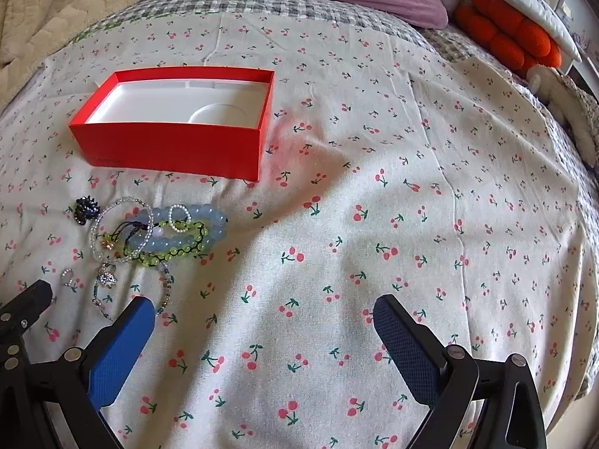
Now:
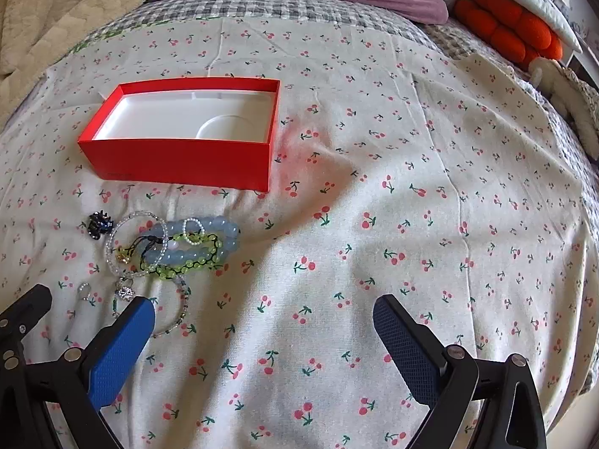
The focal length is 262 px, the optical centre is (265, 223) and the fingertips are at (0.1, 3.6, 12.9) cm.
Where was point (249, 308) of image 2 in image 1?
[233, 298]
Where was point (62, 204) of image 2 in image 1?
[50, 189]
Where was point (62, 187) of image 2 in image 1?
[52, 173]
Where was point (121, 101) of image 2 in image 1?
[115, 88]
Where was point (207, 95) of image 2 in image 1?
[201, 84]
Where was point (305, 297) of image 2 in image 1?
[292, 290]
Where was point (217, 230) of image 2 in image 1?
[203, 217]
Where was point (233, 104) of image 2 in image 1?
[227, 93]
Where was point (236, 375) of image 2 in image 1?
[217, 369]
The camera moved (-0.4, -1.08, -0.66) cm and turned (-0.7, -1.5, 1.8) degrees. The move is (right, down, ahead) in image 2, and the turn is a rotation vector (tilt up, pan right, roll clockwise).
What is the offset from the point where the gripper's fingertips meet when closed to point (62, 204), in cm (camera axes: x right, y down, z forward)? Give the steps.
Same point in image 1: (50, 189)
Lens distortion: too large to triangulate
Estimated depth ≈ 21.3 cm
Right of the camera ≈ -21.3 cm
Down from the camera ≈ -2.0 cm
Offset = (right, down, depth) - fingertips = (-21.3, -2.0, 21.3) - (0.1, 3.6, 12.9) = (-21.4, -5.6, 8.4) cm
Between the fingers? no
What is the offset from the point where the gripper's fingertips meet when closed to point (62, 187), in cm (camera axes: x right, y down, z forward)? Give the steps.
Same point in image 1: (52, 173)
Lens distortion: too large to triangulate
Estimated depth ≈ 22.1 cm
Right of the camera ≈ -22.1 cm
Down from the camera ≈ -3.9 cm
Offset = (right, down, depth) - fingertips = (-22.1, -3.9, 22.1) - (0.1, 3.6, 12.9) = (-22.2, -7.5, 9.2) cm
Between the fingers? no
